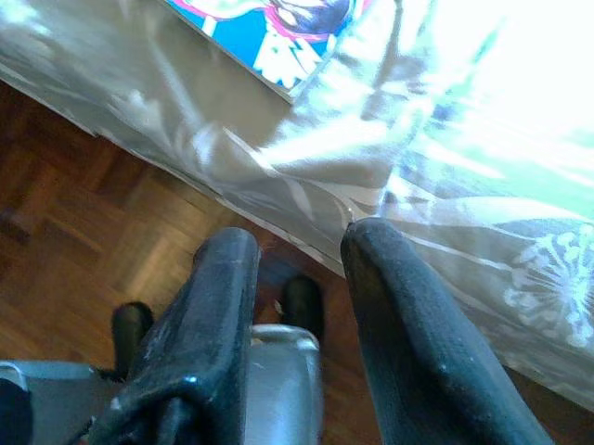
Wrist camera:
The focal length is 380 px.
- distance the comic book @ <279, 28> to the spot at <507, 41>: 0.130 m
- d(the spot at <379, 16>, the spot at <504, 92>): 0.084 m
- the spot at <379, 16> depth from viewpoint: 0.206 m
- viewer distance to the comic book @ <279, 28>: 0.204 m
